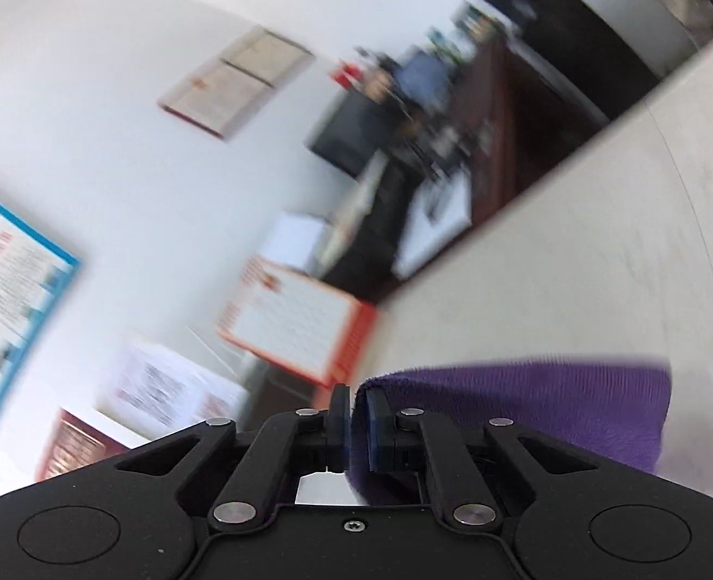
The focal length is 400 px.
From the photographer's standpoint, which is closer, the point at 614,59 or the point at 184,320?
the point at 184,320

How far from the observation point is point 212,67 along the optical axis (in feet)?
4.342

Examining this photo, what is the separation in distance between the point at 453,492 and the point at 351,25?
6.887 feet

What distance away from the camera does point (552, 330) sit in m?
0.328

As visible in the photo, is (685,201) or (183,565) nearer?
(183,565)

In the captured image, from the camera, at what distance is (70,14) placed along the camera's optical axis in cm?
102.0

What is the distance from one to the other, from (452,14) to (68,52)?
5.245ft

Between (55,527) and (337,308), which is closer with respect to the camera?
(55,527)

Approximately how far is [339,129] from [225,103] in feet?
1.428

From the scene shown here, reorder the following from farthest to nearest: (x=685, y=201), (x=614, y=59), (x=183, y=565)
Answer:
1. (x=614, y=59)
2. (x=685, y=201)
3. (x=183, y=565)

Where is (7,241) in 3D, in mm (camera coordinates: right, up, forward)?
(-929, 137, 779)

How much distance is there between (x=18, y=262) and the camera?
0.787 metres

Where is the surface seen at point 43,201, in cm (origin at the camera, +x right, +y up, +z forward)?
(-88.8, 25.9, 88.2)

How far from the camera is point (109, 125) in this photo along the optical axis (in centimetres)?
105.1

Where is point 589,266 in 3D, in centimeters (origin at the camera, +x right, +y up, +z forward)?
(21.9, 2.3, 33.8)

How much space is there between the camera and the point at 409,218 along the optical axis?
0.810 m

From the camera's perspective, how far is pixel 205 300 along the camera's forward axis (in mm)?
1059

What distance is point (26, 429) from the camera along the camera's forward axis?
63.5 centimetres

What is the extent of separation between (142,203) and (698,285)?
4.076ft

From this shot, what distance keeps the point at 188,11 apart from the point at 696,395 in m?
1.945

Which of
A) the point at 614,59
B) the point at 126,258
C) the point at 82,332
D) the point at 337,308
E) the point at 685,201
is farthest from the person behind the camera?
the point at 614,59

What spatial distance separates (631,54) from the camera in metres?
1.154

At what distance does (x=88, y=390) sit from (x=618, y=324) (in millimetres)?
970
